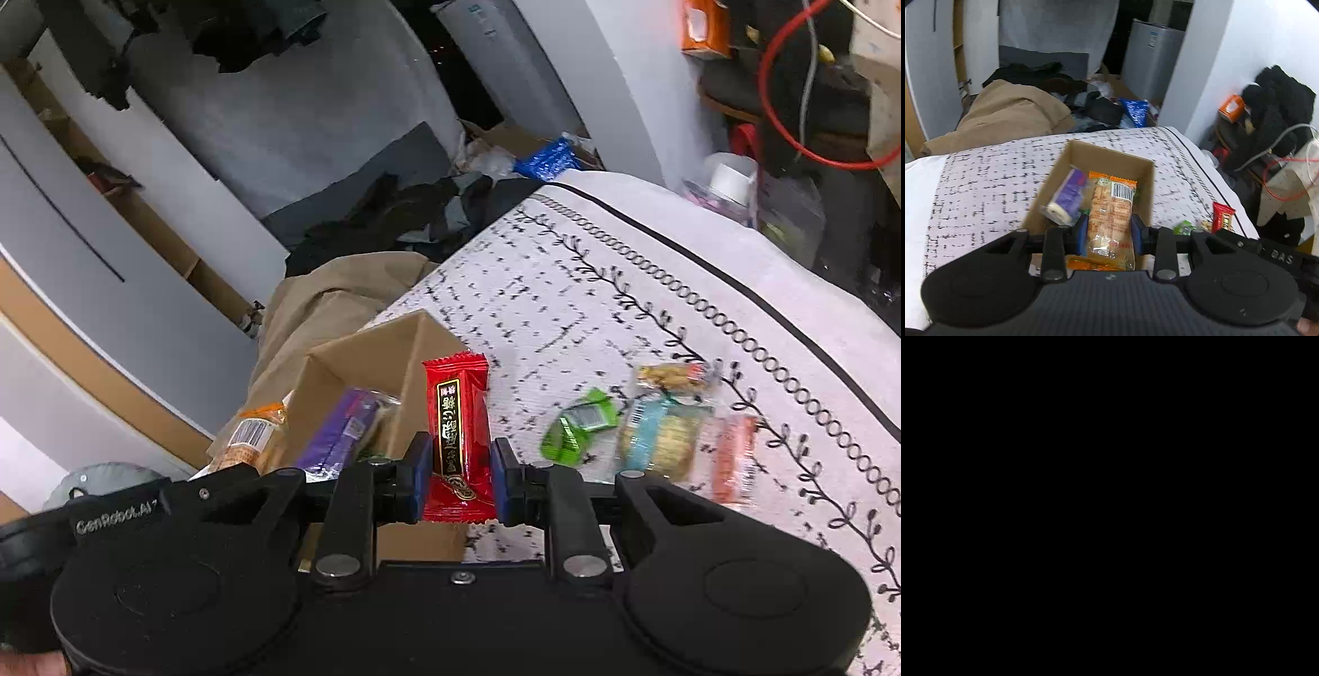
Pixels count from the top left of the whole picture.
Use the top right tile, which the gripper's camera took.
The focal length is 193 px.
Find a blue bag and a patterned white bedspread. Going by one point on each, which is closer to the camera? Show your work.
Blue bag: at (1136, 110), depth ~ 111.1 cm
Patterned white bedspread: at (983, 186), depth ~ 32.4 cm
Comparison: 32.4 < 111.1
Closer to the camera: patterned white bedspread
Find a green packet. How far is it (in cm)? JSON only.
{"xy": [1183, 228], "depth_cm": 31.2}
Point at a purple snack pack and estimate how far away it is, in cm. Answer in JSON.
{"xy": [1068, 199], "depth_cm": 27.9}
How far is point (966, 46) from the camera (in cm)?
98.7
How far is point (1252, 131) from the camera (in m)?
0.62
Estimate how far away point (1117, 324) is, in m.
0.04
